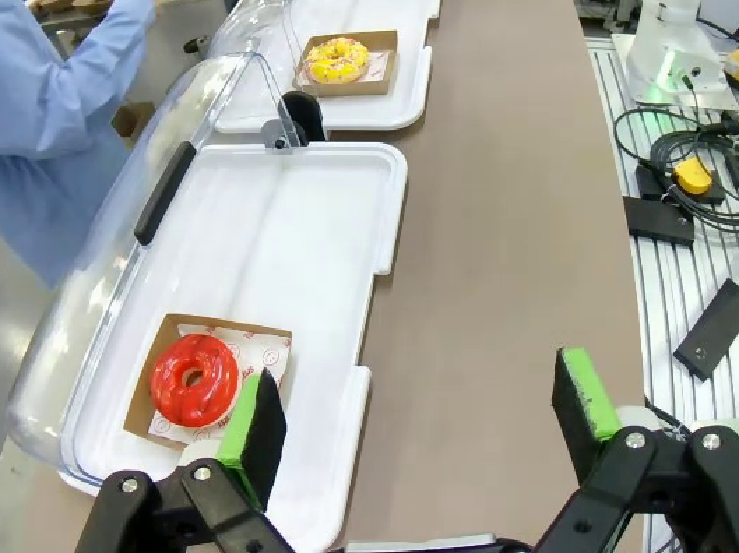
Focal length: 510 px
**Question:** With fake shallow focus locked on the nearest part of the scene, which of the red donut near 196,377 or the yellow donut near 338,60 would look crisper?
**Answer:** the red donut

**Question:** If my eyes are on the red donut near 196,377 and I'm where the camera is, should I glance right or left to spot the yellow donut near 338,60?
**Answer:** right

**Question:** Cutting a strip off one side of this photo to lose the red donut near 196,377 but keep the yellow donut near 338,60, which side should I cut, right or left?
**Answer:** left

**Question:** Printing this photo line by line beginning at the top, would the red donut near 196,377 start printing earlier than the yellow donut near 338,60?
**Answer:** no

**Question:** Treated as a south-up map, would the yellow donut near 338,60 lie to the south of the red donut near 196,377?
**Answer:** yes

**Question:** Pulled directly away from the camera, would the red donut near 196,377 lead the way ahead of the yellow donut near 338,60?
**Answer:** no

